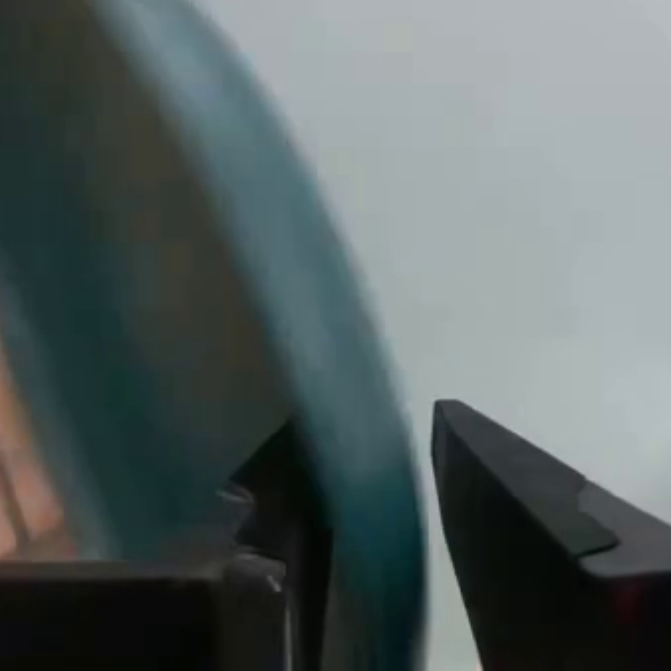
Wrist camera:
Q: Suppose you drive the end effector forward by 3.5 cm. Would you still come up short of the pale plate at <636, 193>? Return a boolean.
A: True
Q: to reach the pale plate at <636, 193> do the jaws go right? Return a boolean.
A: True
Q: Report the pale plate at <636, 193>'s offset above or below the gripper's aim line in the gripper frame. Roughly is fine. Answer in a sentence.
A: Go 3 cm up.
